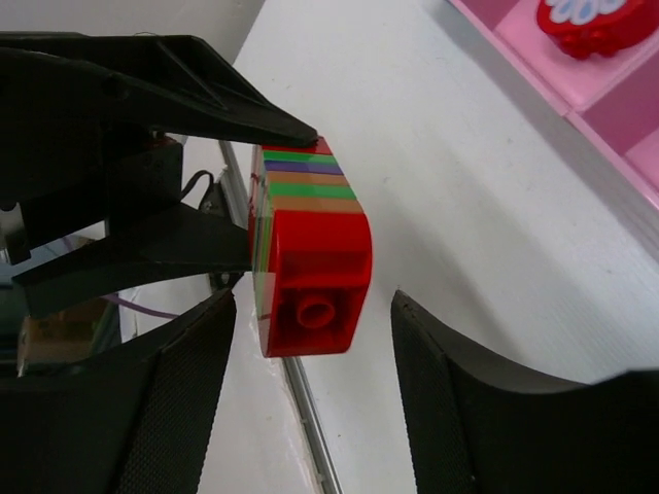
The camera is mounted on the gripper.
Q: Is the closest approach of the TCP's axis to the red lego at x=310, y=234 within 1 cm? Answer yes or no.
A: No
